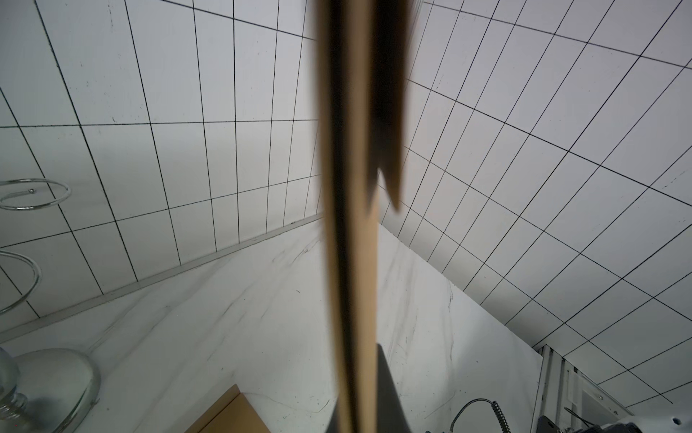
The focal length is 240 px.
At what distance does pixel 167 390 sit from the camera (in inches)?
14.73

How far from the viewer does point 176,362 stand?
1.322ft

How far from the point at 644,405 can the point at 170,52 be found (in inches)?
45.12

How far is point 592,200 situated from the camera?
509 mm

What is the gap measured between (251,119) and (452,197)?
1.823 feet

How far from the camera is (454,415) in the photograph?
0.46m

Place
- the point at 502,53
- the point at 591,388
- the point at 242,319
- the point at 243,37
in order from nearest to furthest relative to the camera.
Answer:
1. the point at 243,37
2. the point at 242,319
3. the point at 502,53
4. the point at 591,388

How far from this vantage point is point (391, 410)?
0.06 m

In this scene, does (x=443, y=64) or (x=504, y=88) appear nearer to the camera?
(x=504, y=88)

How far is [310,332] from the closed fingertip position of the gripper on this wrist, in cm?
45.4

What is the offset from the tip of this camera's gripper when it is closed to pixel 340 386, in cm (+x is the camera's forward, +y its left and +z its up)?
(-2.5, 0.5, 0.4)

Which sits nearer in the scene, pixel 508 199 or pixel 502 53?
pixel 502 53

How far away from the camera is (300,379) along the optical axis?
1.423 feet

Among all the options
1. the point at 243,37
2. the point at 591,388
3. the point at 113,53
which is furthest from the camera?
the point at 591,388

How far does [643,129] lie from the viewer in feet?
1.43

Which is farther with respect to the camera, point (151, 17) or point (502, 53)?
point (502, 53)

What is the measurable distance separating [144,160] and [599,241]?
2.954ft

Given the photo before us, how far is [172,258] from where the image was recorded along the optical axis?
54.0 cm

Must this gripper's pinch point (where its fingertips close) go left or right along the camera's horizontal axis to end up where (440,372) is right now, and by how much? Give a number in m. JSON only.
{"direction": "right", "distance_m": 0.175}

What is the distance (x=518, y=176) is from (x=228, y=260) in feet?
2.37

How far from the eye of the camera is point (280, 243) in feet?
2.18

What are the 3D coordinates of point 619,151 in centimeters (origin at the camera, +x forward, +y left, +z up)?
(46.2, -49.9, 11.9)

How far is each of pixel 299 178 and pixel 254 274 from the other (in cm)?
27.0

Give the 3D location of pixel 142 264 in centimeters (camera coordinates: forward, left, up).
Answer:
(49.9, 44.5, -9.1)

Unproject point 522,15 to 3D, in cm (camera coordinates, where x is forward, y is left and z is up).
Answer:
(49.9, -33.7, 39.0)

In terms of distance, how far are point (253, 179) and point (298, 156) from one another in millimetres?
130

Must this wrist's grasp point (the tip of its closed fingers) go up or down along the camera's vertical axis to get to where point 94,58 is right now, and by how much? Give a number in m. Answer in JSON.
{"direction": "up", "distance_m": 0.246}
